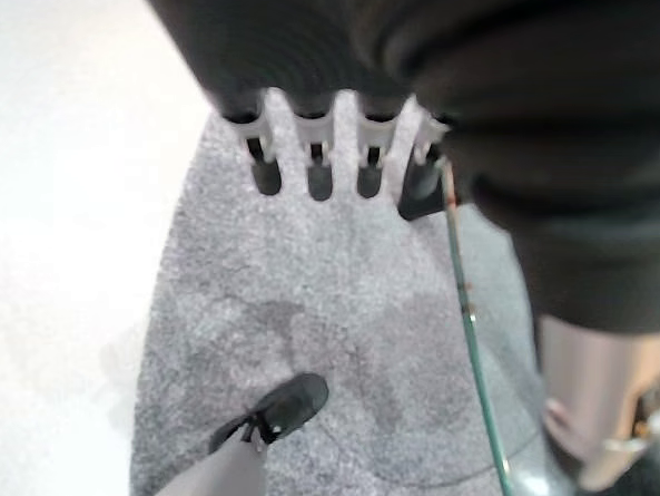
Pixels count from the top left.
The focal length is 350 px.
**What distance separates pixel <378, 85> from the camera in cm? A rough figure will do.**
Around 8 centimeters

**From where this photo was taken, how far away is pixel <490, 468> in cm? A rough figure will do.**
Around 57 centimeters

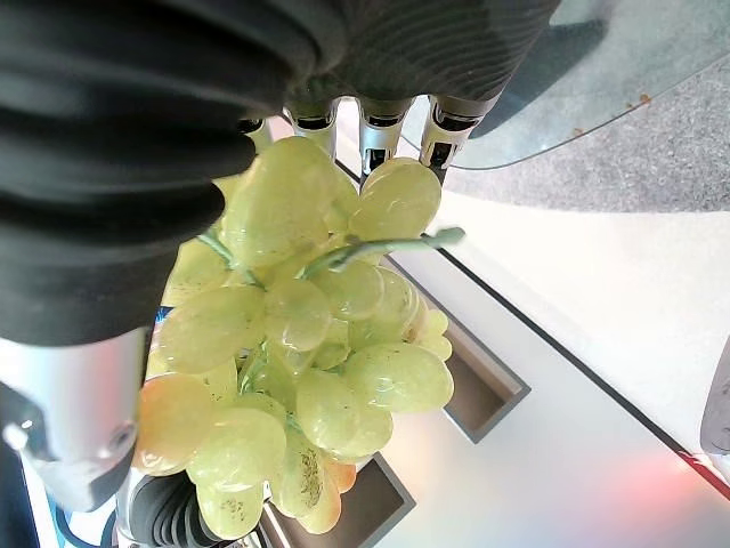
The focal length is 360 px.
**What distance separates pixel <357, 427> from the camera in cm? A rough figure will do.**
Around 11 centimeters

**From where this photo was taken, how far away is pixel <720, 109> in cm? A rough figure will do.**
Around 64 centimeters

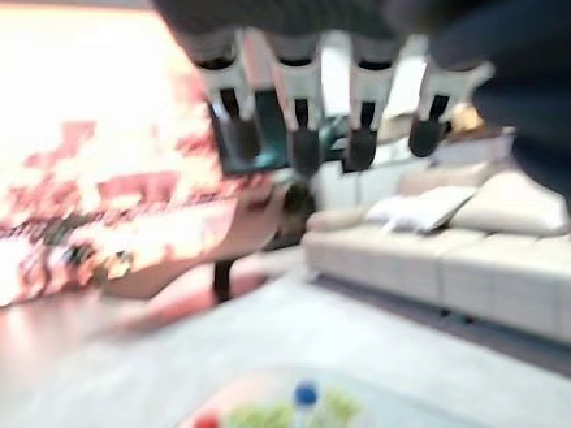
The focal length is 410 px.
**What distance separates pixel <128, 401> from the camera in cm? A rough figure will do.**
Around 178 centimeters

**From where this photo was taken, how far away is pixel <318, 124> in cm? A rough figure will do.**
Around 13 centimeters

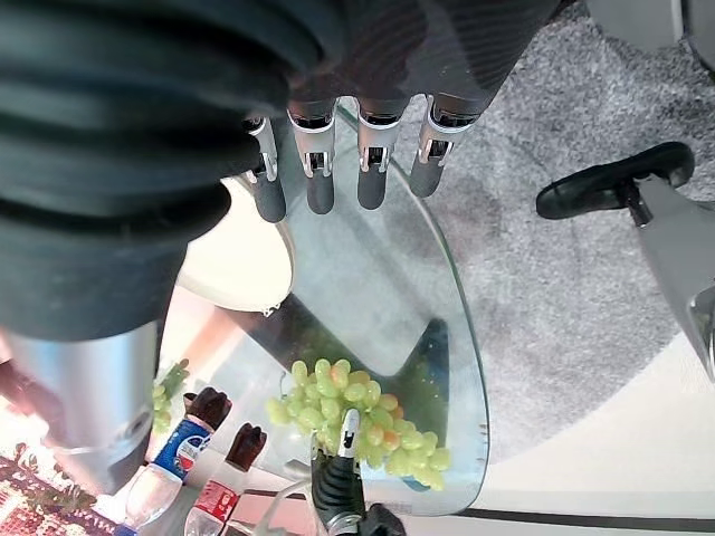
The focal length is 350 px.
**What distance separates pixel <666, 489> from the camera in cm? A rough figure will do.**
Around 102 centimeters

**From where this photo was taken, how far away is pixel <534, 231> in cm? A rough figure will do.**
Around 67 centimeters

